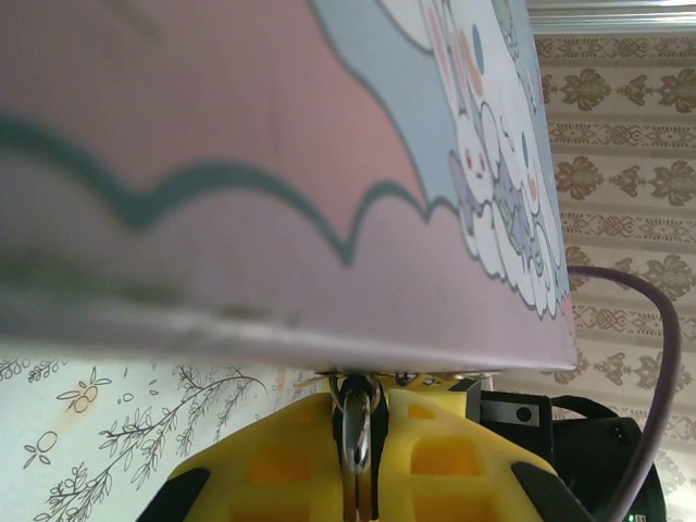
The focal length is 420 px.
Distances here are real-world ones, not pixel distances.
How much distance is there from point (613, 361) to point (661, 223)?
217 millimetres

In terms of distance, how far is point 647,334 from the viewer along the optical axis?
2.012ft

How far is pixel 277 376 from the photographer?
0.288 meters

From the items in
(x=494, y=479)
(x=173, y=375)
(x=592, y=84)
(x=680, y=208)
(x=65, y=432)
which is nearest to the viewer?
(x=494, y=479)

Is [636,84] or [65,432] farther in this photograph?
[636,84]

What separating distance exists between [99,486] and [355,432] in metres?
0.118

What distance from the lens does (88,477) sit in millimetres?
133

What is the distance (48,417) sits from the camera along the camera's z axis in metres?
0.116

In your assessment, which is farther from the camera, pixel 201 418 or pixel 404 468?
pixel 201 418

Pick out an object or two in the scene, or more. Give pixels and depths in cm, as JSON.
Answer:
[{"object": "padlock", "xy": [358, 427], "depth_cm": 6.7}]

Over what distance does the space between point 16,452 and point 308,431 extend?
3.46 inches

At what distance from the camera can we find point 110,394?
0.453 feet

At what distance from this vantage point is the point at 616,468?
208mm

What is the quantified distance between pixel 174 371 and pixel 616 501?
0.207 meters

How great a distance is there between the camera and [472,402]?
0.475 feet

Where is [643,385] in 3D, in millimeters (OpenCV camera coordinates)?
(423, 180, 609)

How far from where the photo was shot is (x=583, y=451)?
8.50 inches

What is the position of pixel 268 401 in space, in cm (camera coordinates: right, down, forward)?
(-5.4, 9.1, 27.4)
